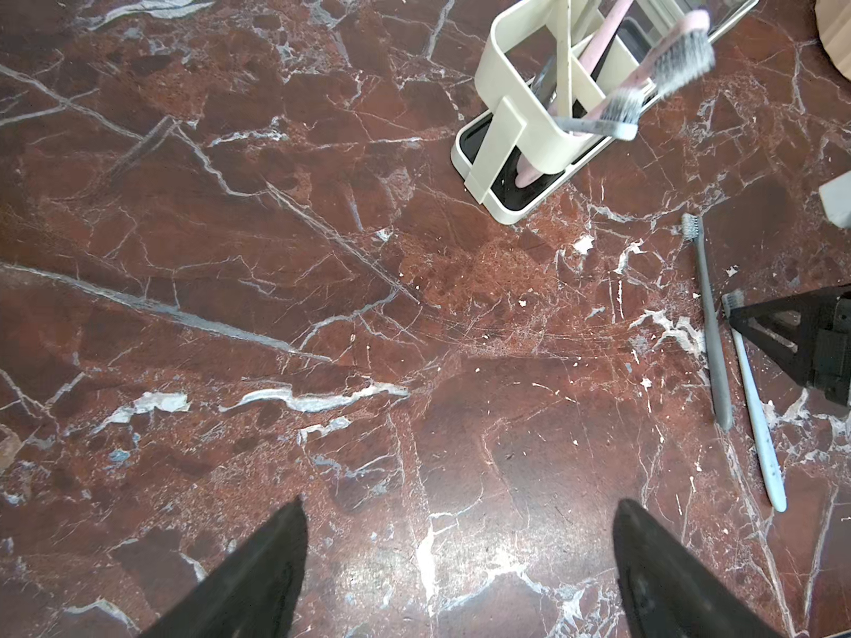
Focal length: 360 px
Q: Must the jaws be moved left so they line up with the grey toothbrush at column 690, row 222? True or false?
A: false
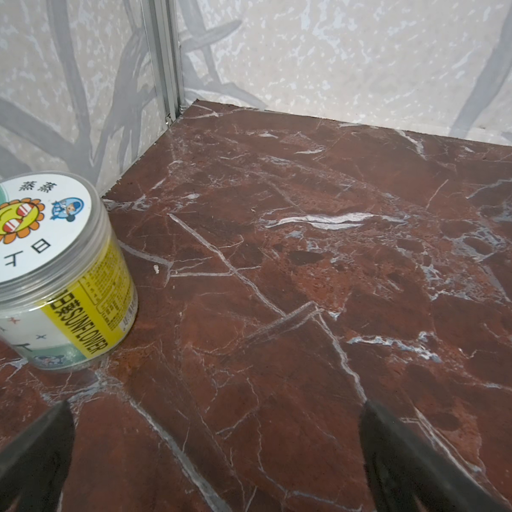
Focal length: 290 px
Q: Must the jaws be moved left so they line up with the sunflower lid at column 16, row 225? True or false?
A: true
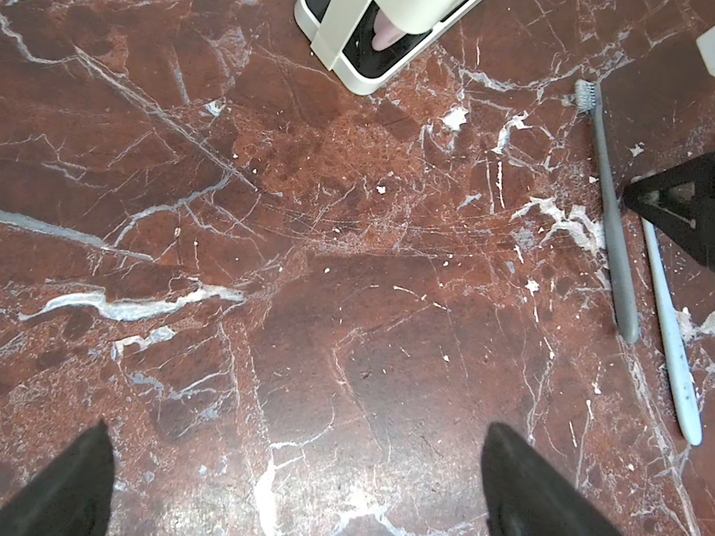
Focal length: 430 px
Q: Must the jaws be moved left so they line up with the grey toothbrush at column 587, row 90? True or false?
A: false
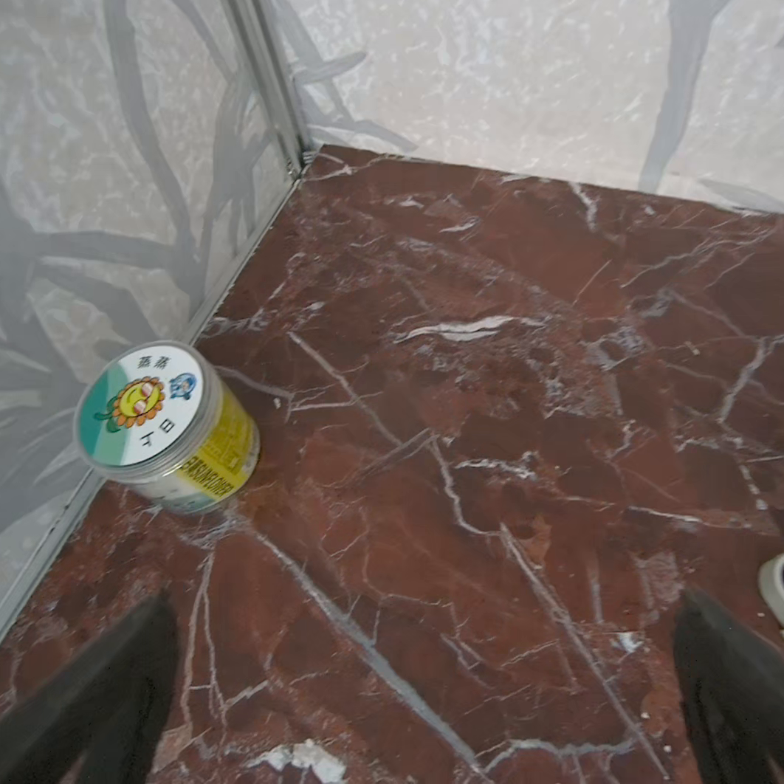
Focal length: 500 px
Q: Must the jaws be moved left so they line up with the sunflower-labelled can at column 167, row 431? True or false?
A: true
